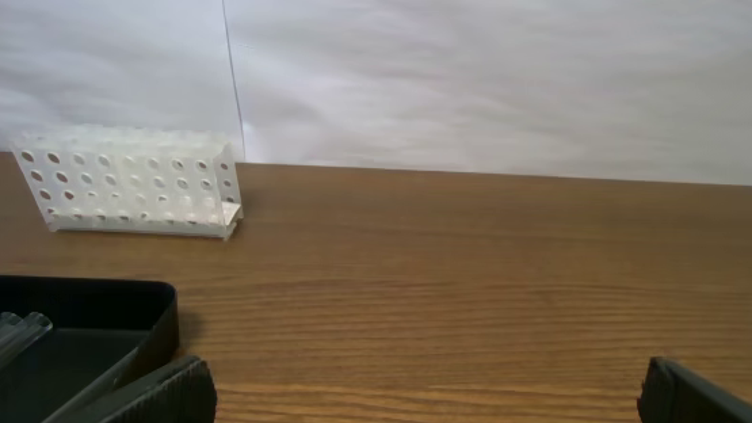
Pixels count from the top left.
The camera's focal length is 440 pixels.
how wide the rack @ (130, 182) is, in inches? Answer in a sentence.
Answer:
From the image, the width of the rack @ (130, 182) is estimated at 4 in.
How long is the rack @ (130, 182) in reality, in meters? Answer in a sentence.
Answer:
The real-world length of the rack @ (130, 182) comes to approximately 0.19 m.
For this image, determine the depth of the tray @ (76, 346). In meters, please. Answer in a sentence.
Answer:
In this image, the depth of the tray @ (76, 346) is roughly 0.31 m.
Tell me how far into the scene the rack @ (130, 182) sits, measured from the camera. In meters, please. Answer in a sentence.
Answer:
Seen from the camera, the rack @ (130, 182) lies at a depth of 0.42 m.
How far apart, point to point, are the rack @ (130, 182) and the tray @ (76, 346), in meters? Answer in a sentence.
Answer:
Between the rack @ (130, 182) and the tray @ (76, 346), the distance is 0.17 m.
